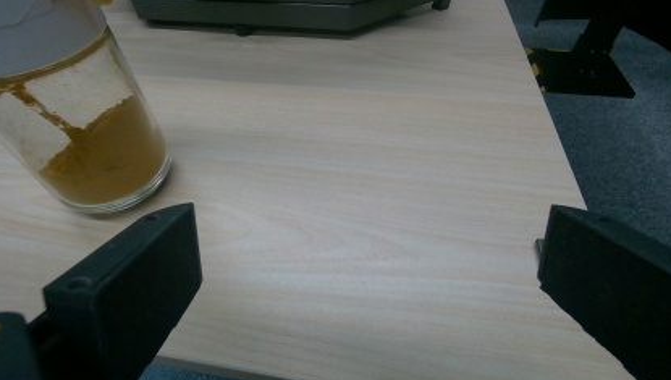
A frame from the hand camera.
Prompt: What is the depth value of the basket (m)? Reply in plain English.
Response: I can't spot any basket.

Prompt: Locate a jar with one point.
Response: (x=73, y=118)

